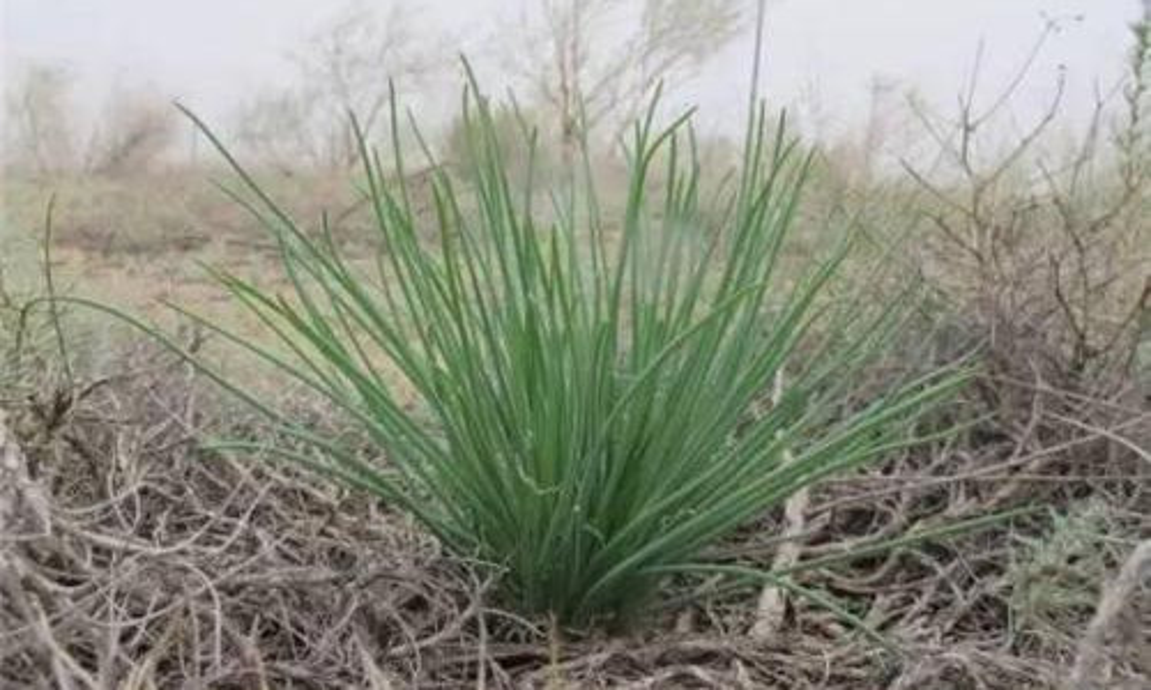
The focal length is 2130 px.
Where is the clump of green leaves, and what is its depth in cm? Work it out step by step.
Position in the image: (583, 359)
Opposite edges: (210, 325), (956, 387)
Span in the image = sqrt((956 - 210)^2 + (387 - 325)^2) = 749 px
True span: about 35.0 cm
Depth = focal length * true span / span in the image = 2130 * 35.0 / 749 = 99.5 cm
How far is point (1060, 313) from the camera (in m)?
1.195
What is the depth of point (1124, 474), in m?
1.115
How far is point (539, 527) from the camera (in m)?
0.982
